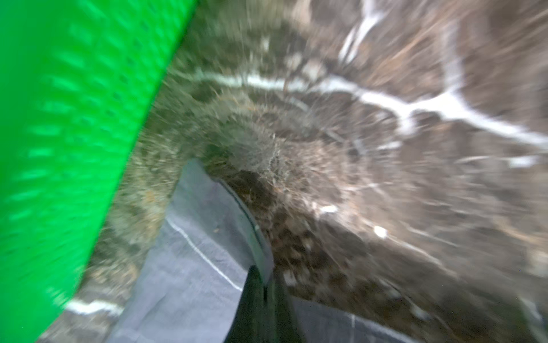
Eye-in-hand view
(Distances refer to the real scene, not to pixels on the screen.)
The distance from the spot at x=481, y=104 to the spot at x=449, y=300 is 12.0 centimetres.
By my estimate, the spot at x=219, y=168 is 12.8 centimetres from the camera.
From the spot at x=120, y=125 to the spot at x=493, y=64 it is 21.9 centimetres.
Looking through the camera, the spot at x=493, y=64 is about 11.4 centimetres away.
